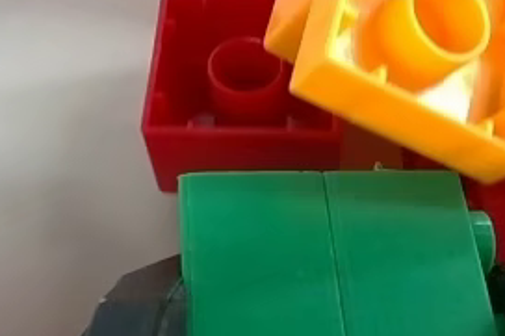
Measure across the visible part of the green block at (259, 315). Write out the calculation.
Actual size ≈ 1.8 cm
Edge pixels: (190, 319), (340, 312)
Apparent size = √((340 − 190)² + (319 − 312)²) = 150 px
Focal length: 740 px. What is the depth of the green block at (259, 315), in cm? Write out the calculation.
Distance = focal length × actual size / apparent size = 740 × 1.8 / 150 = 8.9 cm
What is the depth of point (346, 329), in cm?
8.8
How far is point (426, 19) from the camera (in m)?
0.10
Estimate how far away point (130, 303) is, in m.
0.08
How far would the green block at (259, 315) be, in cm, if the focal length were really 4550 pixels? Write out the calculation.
Distance = focal length × actual size / apparent size = 4550 × 1.8 / 150 = 54.6 cm
